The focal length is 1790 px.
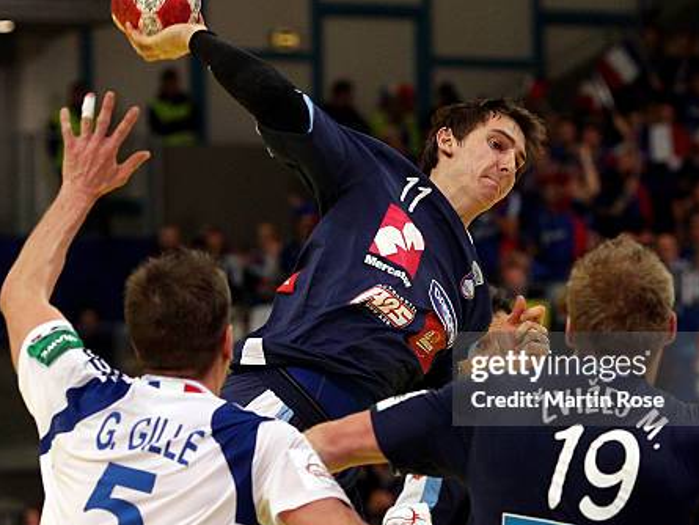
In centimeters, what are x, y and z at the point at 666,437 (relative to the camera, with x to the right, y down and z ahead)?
(85, 47, 481)

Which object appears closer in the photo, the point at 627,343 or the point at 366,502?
the point at 627,343

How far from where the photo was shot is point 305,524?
15.5 feet

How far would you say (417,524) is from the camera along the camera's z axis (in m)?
6.42

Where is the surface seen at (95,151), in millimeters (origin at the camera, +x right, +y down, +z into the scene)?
(-736, -320, 5196)

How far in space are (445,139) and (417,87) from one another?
2119cm

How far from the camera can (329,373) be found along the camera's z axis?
6.30 metres

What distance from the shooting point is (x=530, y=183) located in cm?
2245

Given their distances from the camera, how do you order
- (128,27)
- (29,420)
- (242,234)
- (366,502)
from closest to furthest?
(128,27) < (366,502) < (29,420) < (242,234)

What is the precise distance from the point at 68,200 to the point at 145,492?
88 centimetres

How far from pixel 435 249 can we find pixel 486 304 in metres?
0.40

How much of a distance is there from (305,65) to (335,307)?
21.4m

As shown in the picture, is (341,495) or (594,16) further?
(594,16)

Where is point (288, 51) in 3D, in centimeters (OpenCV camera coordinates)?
(-93, -322, 2735)

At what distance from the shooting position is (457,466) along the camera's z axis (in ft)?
16.1

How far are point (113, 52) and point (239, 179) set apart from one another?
11.0 feet

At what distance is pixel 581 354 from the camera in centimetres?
497

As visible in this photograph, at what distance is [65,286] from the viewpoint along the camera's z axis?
20.8 m

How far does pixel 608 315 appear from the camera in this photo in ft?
16.0

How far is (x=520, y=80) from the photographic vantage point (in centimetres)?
2865

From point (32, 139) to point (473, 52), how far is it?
34.2 feet

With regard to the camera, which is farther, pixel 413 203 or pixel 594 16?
pixel 594 16

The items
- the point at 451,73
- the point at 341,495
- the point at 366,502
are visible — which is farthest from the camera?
the point at 451,73
